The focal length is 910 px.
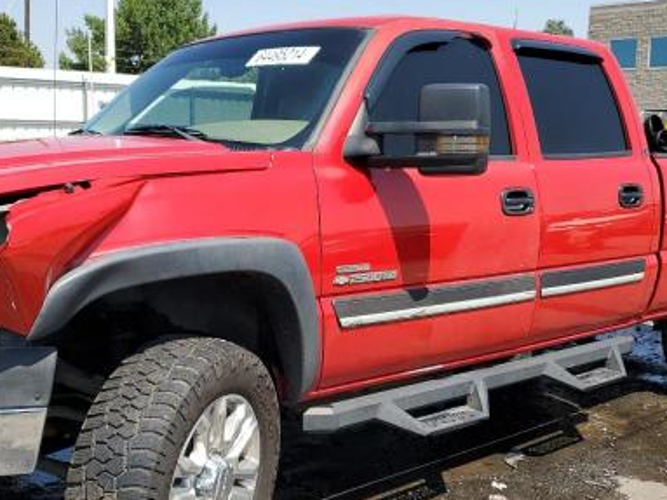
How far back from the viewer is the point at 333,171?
10.8 ft

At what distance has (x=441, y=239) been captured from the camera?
3626mm

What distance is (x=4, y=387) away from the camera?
8.02 ft

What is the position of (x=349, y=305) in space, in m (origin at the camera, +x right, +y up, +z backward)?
(0.06, -0.20, -3.32)

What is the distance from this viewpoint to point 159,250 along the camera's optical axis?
2.69m

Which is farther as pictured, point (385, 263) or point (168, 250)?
point (385, 263)

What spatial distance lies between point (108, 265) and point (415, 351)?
1.51 m

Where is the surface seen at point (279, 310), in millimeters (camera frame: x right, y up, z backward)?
(-189, -213, -3165)

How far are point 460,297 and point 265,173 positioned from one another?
43.5 inches

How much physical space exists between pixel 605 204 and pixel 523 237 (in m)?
0.69

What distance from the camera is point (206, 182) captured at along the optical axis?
2.90 m

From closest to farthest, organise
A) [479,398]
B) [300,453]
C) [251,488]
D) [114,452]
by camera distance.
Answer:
[114,452]
[251,488]
[479,398]
[300,453]

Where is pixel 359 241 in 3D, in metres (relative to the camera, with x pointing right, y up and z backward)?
(0.09, 0.03, -3.32)

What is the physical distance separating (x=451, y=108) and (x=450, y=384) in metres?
1.24

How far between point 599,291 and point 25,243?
3.03 m

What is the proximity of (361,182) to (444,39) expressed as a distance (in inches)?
38.6

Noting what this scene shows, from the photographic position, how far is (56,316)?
2469 millimetres

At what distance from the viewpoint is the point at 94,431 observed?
2.66 meters

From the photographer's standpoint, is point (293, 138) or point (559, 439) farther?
point (559, 439)

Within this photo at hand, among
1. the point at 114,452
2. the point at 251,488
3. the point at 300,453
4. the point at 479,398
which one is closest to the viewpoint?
the point at 114,452

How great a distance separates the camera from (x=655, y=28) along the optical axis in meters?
44.0

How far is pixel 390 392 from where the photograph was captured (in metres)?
3.61

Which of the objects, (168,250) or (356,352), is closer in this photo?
(168,250)
